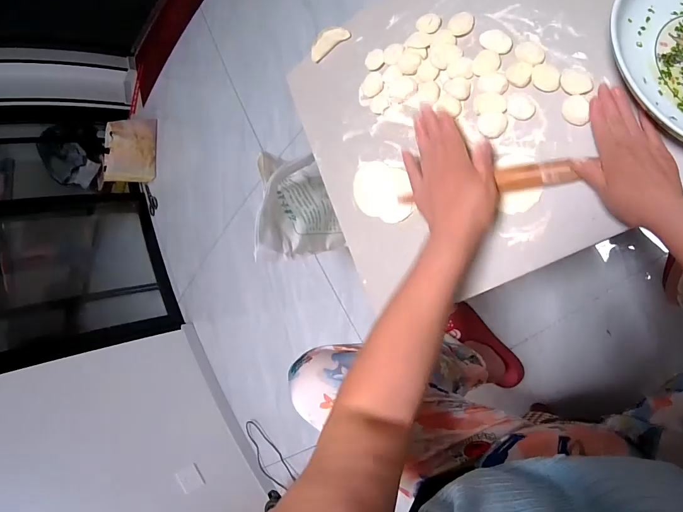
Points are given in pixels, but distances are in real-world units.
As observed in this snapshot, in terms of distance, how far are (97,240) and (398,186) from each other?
88.07 inches

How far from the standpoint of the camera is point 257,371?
1.293 meters

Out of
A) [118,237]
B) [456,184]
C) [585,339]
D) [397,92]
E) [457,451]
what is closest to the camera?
[456,184]

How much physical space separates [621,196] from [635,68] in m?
0.160

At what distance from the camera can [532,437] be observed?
14.98 inches

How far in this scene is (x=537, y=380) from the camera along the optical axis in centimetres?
72.8

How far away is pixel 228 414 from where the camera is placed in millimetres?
1403

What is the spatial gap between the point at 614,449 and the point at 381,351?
0.294 m

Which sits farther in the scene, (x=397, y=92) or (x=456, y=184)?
(x=397, y=92)

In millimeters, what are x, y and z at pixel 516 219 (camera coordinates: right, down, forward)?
(201, -46, 422)

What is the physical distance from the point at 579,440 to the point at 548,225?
0.253 metres

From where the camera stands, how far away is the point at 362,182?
557 millimetres

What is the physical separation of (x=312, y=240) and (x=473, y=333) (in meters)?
0.385

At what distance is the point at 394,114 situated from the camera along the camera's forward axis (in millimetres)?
516

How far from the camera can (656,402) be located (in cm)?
32.3

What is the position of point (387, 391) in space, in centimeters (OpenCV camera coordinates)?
(4.0, 12.5, 34.4)

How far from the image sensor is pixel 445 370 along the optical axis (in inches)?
24.59

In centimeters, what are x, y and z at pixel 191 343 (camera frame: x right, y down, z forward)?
(-65.1, 35.0, 154.7)

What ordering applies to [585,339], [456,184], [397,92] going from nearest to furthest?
[456,184]
[397,92]
[585,339]

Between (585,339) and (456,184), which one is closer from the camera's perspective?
(456,184)

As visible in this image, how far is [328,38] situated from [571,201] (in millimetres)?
457

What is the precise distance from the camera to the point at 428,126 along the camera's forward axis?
44.0 cm

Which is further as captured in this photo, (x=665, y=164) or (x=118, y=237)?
(x=118, y=237)
